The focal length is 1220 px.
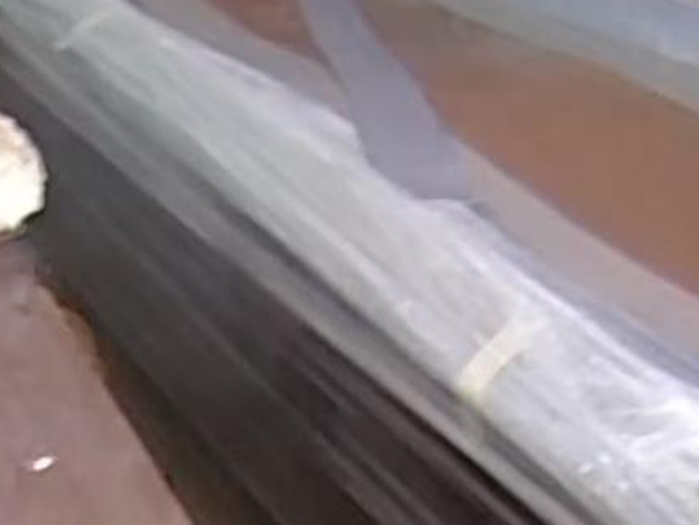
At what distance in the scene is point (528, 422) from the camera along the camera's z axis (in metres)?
0.931

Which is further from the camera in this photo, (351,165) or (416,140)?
(416,140)

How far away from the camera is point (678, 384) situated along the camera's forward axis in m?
1.010

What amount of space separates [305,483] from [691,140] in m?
0.596

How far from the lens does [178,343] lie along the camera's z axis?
152.4 cm

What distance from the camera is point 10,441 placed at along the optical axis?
1050 millimetres

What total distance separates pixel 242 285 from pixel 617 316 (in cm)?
38.4

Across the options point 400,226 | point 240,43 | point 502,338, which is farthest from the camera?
point 240,43

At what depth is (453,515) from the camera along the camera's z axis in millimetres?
1095

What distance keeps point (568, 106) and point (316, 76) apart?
0.318m

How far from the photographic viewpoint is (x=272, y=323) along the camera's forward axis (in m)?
1.247

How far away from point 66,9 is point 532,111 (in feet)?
2.029

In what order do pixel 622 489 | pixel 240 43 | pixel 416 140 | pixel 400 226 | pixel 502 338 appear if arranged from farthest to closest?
1. pixel 240 43
2. pixel 416 140
3. pixel 400 226
4. pixel 502 338
5. pixel 622 489

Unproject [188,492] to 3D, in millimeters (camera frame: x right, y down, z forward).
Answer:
(-219, 309, 1667)

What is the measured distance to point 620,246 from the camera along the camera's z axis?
4.104 feet

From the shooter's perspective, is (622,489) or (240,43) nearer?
(622,489)

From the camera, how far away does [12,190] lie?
122.2 cm

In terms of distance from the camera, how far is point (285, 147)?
4.191ft

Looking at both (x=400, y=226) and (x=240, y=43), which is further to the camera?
(x=240, y=43)

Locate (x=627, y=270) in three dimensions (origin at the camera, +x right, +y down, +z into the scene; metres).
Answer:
(0.261, 0.006, 1.185)

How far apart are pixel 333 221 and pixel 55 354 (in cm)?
28.8

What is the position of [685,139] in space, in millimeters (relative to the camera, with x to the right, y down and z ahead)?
(390, -146, 1458)

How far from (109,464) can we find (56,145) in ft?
2.308
